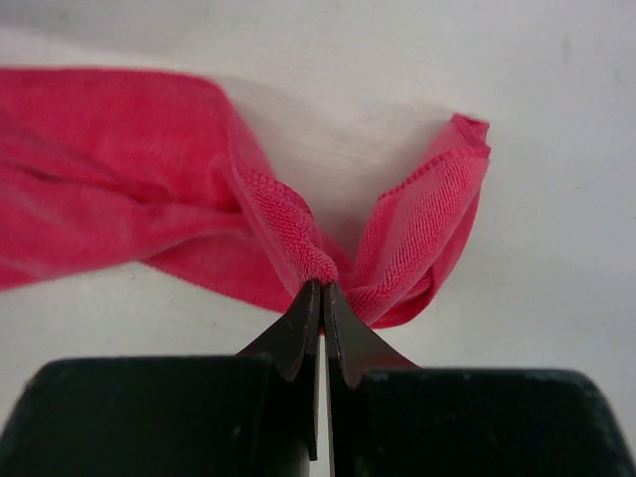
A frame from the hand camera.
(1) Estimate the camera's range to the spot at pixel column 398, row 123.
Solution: 0.256 metres
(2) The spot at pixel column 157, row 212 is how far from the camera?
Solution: 0.238 metres
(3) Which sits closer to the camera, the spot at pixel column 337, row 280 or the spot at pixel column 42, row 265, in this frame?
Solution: The spot at pixel column 337, row 280
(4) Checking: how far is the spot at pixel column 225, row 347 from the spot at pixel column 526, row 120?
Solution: 0.256 metres
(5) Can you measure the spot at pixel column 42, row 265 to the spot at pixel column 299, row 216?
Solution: 0.182 metres
